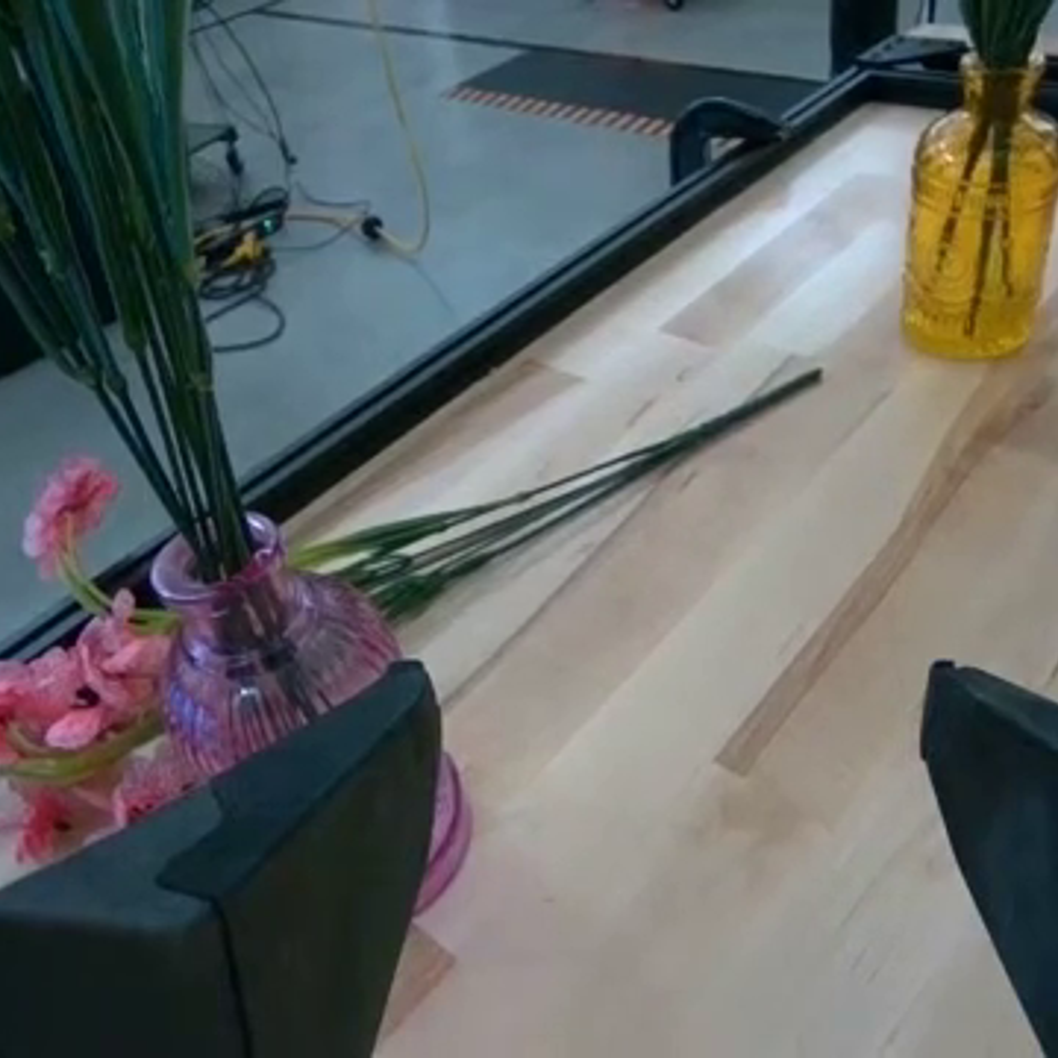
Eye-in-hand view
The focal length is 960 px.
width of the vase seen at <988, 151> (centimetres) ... 6.1
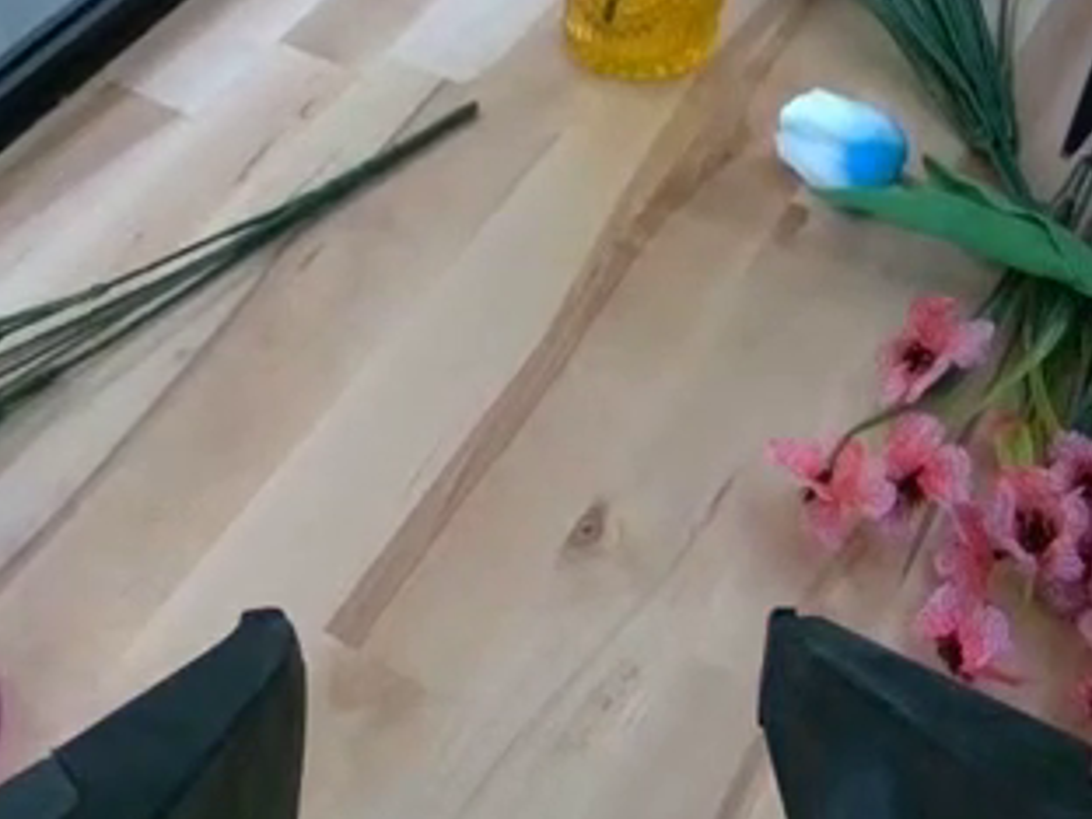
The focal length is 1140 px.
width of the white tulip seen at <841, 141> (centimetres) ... 4.1
